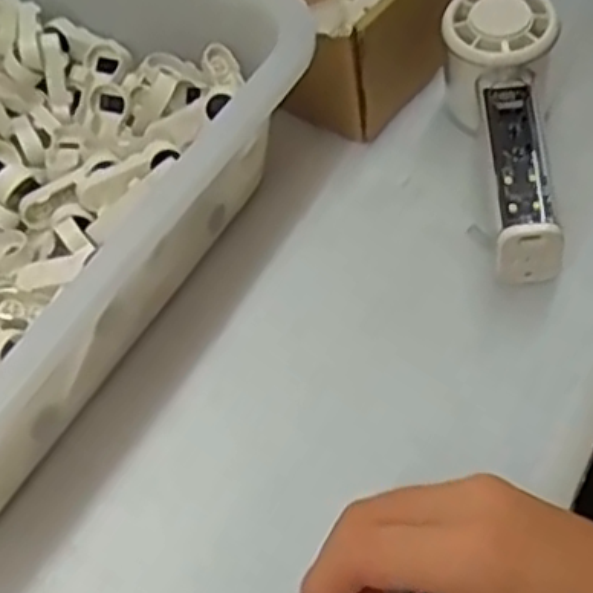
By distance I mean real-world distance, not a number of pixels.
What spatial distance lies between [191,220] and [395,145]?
5.00 inches

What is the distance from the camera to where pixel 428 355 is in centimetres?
38.0

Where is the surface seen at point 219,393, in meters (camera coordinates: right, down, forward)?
(-0.034, 0.043, 0.394)

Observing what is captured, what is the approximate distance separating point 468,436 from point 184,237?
0.157 meters

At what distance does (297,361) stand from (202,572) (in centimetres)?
10.1

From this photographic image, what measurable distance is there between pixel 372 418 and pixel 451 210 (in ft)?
0.418

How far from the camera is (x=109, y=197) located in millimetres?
406

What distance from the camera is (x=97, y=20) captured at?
1.593 feet

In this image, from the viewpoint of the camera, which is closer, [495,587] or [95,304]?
[495,587]

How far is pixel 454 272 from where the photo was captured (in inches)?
16.11

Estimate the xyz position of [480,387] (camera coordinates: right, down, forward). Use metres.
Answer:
(0.078, 0.039, 0.362)

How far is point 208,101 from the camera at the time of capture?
1.360ft

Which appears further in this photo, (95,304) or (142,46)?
(142,46)

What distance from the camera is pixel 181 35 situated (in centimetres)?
46.1

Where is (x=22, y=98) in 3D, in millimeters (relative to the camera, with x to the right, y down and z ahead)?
(-138, -100, 477)

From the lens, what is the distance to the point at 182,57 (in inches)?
18.26

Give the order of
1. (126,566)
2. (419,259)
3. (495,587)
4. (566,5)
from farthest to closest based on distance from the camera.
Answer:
(566,5) → (419,259) → (126,566) → (495,587)

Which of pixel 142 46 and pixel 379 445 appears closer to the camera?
pixel 379 445

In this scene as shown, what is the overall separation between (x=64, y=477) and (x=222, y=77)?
20.5 cm

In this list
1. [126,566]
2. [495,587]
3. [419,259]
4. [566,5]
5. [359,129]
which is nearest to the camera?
[495,587]

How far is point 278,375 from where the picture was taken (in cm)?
39.3

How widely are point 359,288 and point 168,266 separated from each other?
0.289ft

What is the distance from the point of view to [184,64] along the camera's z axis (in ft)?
1.512
